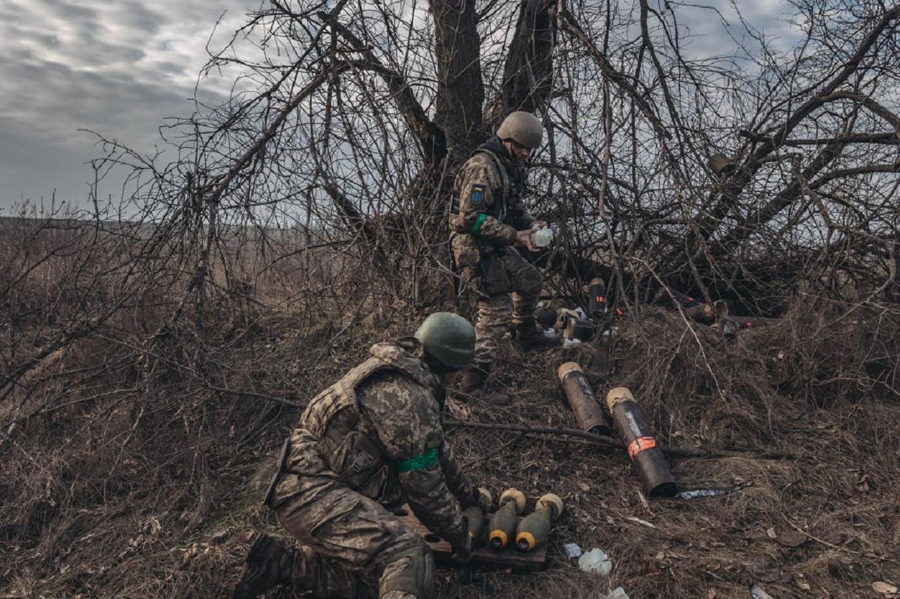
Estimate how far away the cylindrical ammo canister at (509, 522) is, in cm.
362.3
